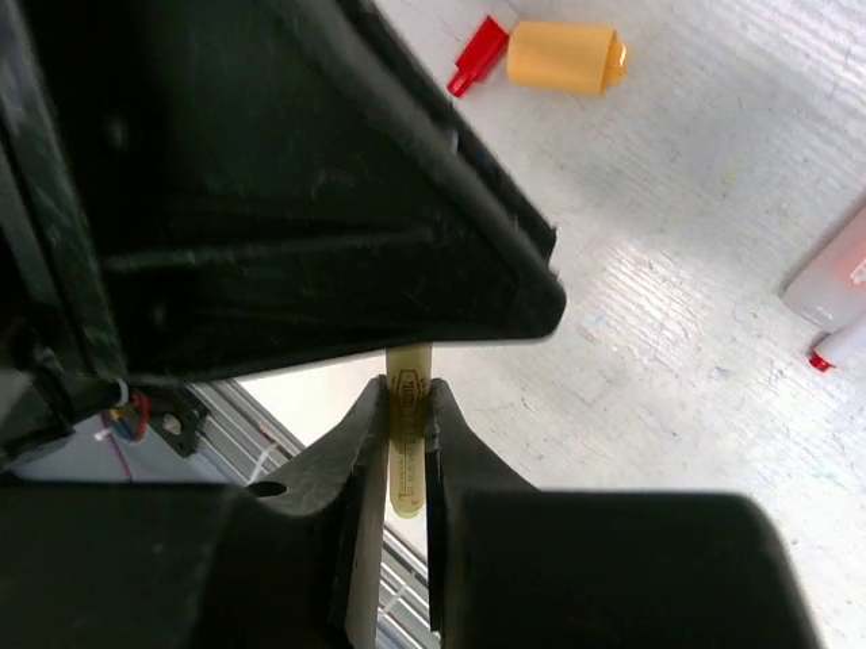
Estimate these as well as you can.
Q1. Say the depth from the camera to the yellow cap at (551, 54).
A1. 201 mm

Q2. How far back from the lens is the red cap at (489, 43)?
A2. 217 mm

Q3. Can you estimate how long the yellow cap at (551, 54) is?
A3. 46 mm

